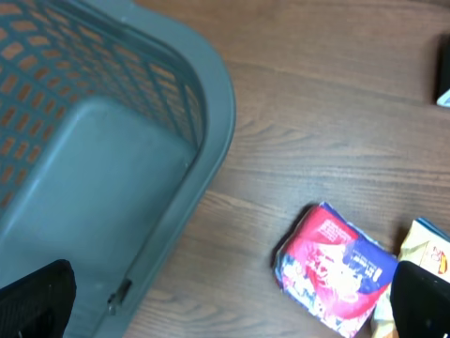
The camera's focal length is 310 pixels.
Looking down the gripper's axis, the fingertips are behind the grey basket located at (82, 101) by 38.2cm.
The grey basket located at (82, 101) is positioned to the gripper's left.
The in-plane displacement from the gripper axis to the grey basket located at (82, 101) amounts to 21.9cm left and 3.7cm down.
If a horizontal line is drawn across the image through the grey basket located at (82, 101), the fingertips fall below it.
